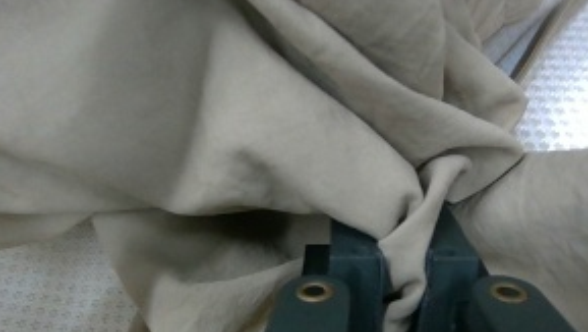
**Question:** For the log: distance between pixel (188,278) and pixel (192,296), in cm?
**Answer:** It's about 0.4cm.

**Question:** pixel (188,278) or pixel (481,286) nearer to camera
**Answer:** It looks like pixel (481,286) is nearer.

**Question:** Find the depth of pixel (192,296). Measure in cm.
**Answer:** Approximately 9.3cm.

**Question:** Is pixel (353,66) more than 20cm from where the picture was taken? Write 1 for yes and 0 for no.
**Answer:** 0

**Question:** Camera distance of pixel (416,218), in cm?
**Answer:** Around 7.9cm.

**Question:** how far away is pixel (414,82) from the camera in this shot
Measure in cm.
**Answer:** I'd estimate 8.4cm.

